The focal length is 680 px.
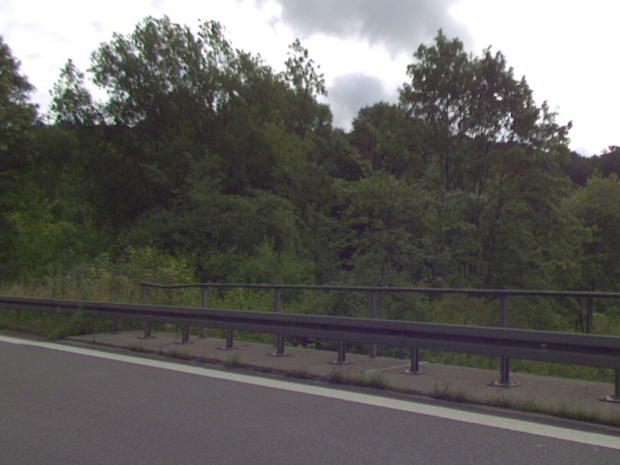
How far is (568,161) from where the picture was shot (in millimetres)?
33794

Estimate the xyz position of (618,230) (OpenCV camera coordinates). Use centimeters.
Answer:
(2288, -20, 4773)

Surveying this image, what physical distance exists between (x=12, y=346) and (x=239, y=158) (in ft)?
91.7

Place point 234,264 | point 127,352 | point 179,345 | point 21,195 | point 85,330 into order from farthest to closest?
point 21,195
point 234,264
point 85,330
point 179,345
point 127,352

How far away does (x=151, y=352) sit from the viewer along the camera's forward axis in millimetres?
11698

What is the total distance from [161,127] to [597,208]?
32346 mm

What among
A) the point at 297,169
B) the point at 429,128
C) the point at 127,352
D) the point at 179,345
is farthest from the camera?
the point at 297,169

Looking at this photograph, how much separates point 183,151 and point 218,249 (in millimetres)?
9388

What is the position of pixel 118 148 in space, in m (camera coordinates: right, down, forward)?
(-10.26, -4.40, 38.55)

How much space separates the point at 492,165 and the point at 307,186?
13.0 m

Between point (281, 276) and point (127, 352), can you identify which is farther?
point (281, 276)

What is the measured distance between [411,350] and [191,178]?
27261 mm

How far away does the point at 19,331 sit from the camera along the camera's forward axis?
53.5 ft

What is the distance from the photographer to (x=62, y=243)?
4388cm

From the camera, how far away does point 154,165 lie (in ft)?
116

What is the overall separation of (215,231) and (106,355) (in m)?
16.4

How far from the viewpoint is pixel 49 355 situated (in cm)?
1238

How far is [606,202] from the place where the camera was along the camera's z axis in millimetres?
49001

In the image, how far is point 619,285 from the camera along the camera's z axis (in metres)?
47.4

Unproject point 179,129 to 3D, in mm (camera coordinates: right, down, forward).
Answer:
(-7072, -5544, 38783)

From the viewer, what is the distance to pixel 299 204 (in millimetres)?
43411

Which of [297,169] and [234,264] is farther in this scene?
[297,169]
